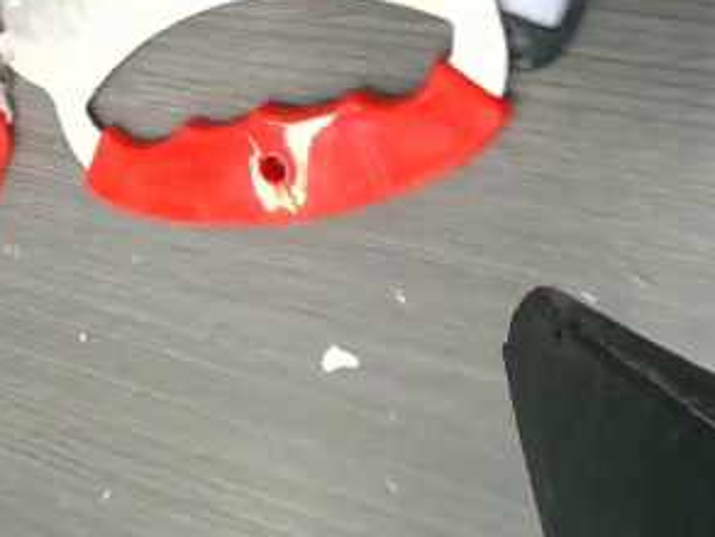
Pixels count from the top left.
What's the depth of point column 225, row 389 in this frame? Reply in plain English.
Estimated at 29.6 cm.
Give me the depth of point column 267, row 338. Reply in plain English.
Approximately 28.3 cm.
Which has the larger depth value, point column 704, row 259 or point column 135, row 184? Reply in plain English.
Point column 135, row 184 is farther.
